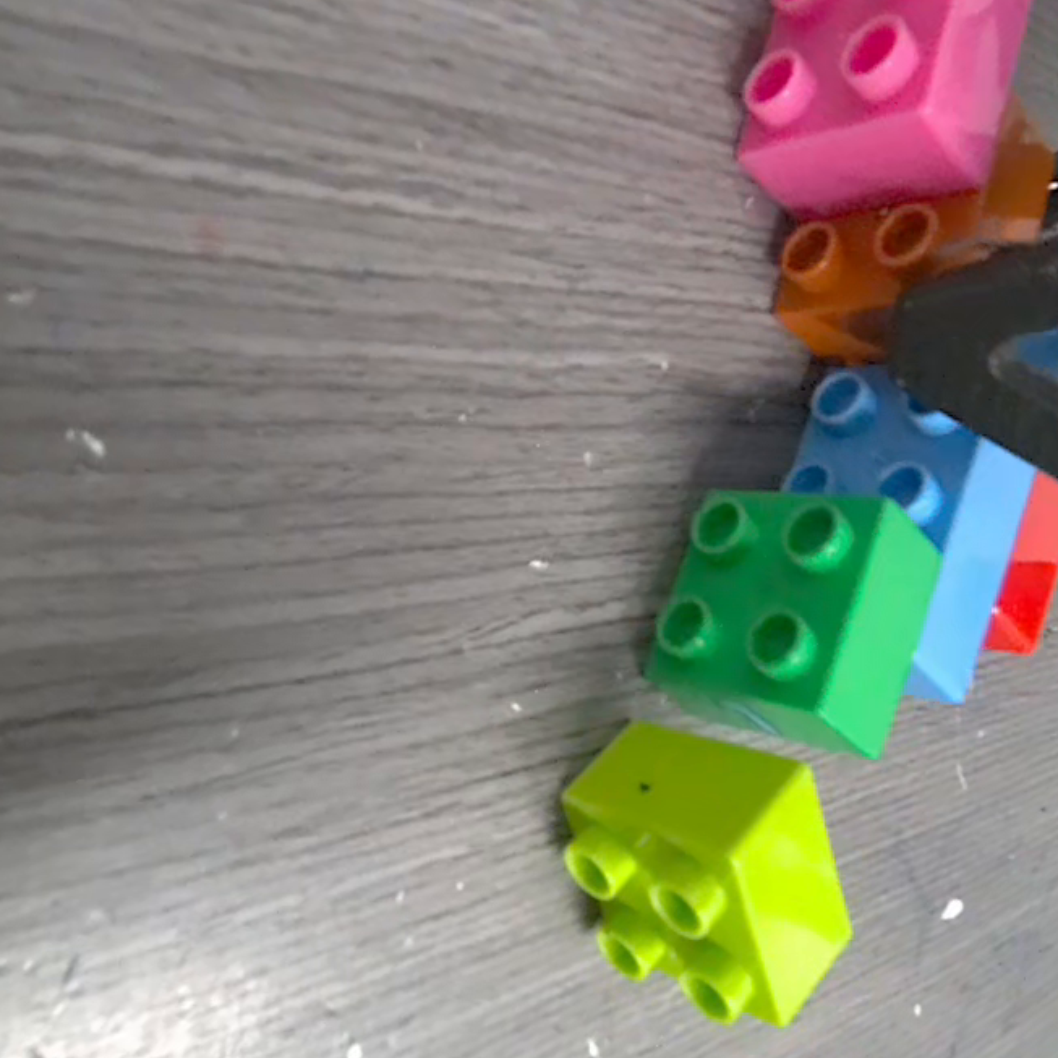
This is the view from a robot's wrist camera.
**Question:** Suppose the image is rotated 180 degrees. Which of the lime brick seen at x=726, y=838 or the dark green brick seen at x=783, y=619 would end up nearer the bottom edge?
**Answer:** The dark green brick

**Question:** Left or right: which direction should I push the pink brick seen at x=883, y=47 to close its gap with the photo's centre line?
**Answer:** Left

